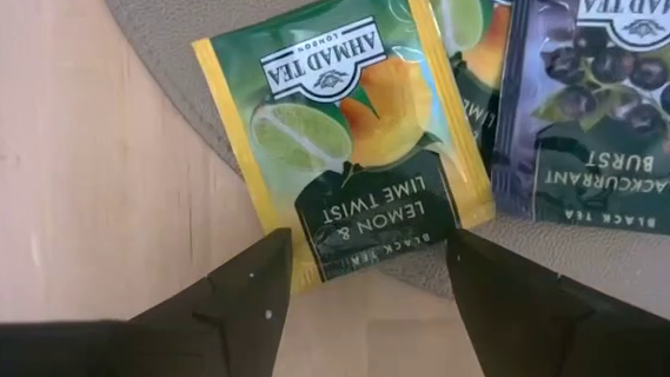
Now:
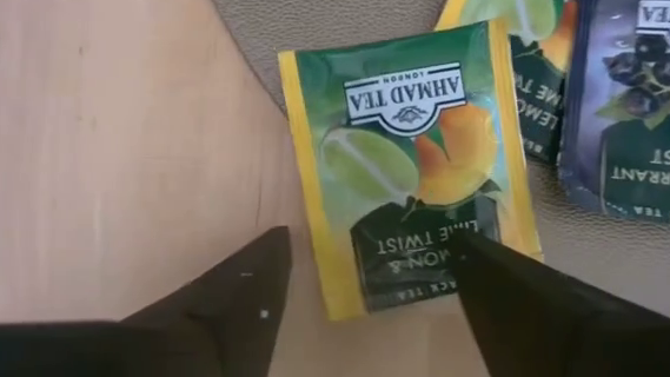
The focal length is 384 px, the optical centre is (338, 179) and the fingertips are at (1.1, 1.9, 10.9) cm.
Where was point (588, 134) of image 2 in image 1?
[522, 137]
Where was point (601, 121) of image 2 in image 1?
[536, 123]
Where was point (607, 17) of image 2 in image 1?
[545, 8]
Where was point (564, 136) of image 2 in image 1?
[498, 139]
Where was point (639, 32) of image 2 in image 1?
[580, 24]
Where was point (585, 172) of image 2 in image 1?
[519, 177]
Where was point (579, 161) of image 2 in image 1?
[513, 166]
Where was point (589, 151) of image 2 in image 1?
[523, 154]
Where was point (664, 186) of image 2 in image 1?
[597, 190]
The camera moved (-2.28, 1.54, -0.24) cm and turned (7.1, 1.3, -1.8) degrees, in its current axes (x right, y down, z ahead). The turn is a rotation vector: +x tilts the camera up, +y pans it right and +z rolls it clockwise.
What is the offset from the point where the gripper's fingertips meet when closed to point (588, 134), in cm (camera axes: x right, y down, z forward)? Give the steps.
Same point in image 1: (522, 137)
Lens distortion: small
With the camera's turn undone = (522, 137) rotated by (-7.1, -1.3, 1.8) degrees = (511, 191)
Shift in x = 511 - 588 = -77 px
Pixels from centre = 511 - 338 = 173 px
Depth = (focal length · move right - pixels from centre · move ahead) / shift = (384 · (-2.28) - 173 · (-0.24)) / (-77) = (-875.52 - (-41.52)) / (-77) = -834 / (-77) = 10.8 cm
Right of the camera = (x - centre x) · depth / focal length = (588 - 338) · 10.8 / 384 = 7.0 cm
Down from the camera = (y - centre y) · depth / focal length = (134 - 179) · 10.8 / 384 = -1.3 cm
Offset = (right, down, depth) - fingertips = (7.0, -1.3, 10.8) - (1.1, 1.9, 10.9) = (5.9, -3.2, -0.1) cm
Between the fingers? no
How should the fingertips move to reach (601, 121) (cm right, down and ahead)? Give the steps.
Same point in image 1: (536, 123)
Lens distortion: small
With the camera's turn undone = (536, 123) rotated by (-7.1, -1.3, 1.8) degrees = (524, 177)
Shift in x = 524 - 601 = -77 px
Pixels from centre = 524 - 338 = 186 px
Depth = (focal length · move right - pixels from centre · move ahead) / shift = (384 · (-2.28) - 186 · (-0.24)) / (-77) = (-875.52 - (-44.64)) / (-77) = -830.88 / (-77) = 10.8 cm
Right of the camera = (x - centre x) · depth / focal length = (601 - 338) · 10.8 / 384 = 7.4 cm
Down from the camera = (y - centre y) · depth / focal length = (121 - 179) · 10.8 / 384 = -1.6 cm
Offset = (right, down, depth) - fingertips = (7.4, -1.6, 10.8) - (1.1, 1.9, 10.9) = (6.3, -3.5, -0.1) cm
Between the fingers? no
